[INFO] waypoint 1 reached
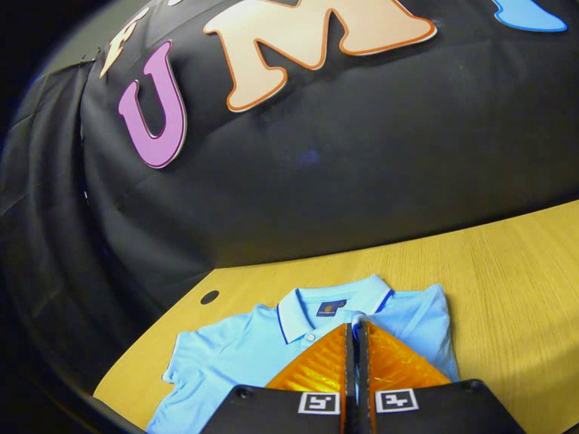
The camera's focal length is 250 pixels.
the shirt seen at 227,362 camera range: 28 cm
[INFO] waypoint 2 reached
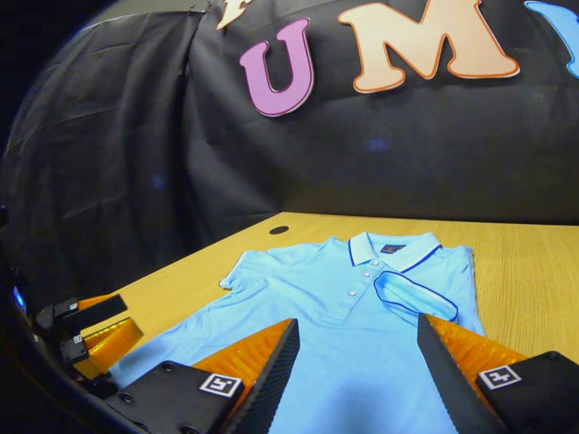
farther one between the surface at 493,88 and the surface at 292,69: the surface at 292,69
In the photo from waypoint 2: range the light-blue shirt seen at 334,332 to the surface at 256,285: 18 cm
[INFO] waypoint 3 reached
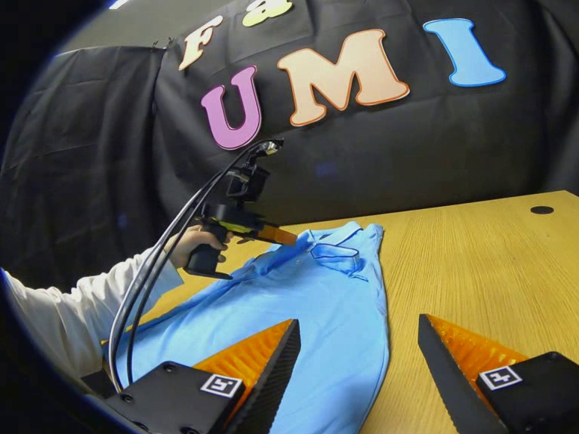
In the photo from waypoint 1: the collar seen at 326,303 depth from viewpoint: 32 cm
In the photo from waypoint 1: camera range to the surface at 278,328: 31 cm
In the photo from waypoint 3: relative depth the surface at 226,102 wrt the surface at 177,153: -20 cm
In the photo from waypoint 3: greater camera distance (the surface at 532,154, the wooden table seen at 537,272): the surface at 532,154
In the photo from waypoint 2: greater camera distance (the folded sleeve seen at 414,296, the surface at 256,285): the surface at 256,285
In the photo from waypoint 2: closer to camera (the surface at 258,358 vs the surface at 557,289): the surface at 258,358
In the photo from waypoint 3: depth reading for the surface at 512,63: 29 cm
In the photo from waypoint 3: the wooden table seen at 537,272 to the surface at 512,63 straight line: 62 cm
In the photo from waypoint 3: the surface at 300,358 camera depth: 21 cm
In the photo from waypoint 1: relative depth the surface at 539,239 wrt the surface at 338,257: -26 cm
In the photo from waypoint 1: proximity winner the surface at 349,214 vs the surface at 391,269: the surface at 391,269
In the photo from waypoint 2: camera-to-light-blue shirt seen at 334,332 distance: 25 cm
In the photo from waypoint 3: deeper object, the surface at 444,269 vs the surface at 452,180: the surface at 452,180
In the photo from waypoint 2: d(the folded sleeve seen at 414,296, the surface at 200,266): 47 cm
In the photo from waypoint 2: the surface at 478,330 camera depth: 16 cm
